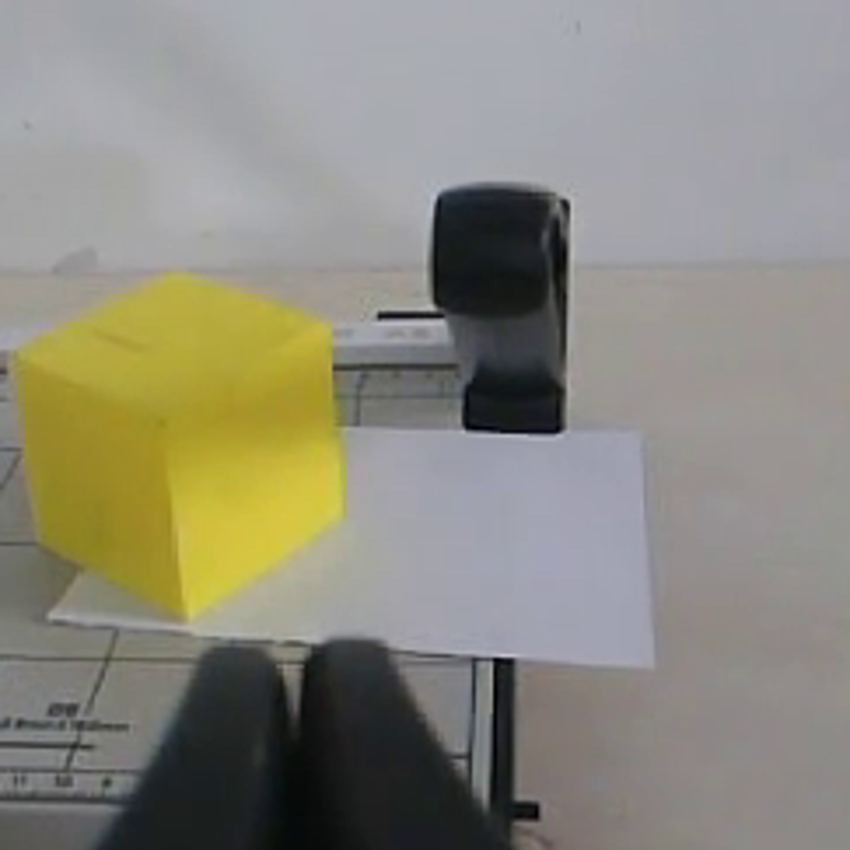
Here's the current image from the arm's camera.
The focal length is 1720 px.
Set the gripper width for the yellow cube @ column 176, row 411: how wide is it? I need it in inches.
3.2 in.

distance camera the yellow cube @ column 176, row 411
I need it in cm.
41.0 cm.

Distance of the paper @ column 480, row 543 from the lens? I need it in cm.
45.0 cm.

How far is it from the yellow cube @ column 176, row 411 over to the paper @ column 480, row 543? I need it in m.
0.094 m.

